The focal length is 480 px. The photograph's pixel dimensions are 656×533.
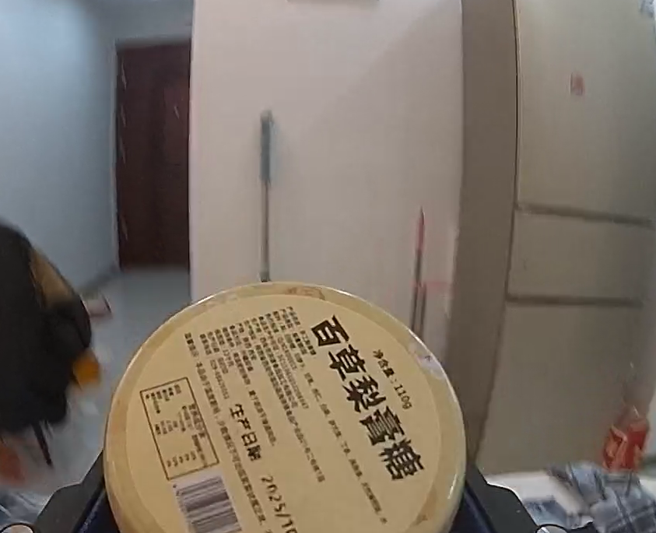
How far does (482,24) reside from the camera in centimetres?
135.4

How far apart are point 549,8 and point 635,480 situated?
1.20m

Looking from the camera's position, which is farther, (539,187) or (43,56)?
(43,56)

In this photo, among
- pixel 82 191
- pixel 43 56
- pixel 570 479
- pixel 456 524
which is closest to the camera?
pixel 456 524

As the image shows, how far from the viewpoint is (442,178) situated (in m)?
1.66

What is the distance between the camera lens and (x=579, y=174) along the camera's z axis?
118.9cm

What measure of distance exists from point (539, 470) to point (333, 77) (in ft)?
4.96

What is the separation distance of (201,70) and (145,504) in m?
1.68

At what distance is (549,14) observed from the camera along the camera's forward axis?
1.09m

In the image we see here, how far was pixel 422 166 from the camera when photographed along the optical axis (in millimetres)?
1652

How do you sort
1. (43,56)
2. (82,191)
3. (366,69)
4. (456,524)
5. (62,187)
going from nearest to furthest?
(456,524) < (366,69) < (43,56) < (62,187) < (82,191)

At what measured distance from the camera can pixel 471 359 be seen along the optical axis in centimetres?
150.2

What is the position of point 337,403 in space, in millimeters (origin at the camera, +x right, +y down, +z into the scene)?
(2, 25, 85)

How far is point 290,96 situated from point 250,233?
1.639ft

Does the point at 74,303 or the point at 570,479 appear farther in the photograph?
the point at 74,303

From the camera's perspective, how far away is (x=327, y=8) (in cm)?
151.9

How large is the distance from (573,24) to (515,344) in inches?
36.96

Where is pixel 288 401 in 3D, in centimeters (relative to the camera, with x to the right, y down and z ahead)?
(-0.7, 2.5, 8.5)

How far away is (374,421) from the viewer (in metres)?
0.08

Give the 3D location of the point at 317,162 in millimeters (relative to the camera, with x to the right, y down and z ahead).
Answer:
(-34, -360, 1626)

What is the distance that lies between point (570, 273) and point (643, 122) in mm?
529

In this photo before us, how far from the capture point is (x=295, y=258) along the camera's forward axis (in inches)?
66.08

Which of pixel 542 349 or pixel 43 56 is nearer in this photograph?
pixel 542 349
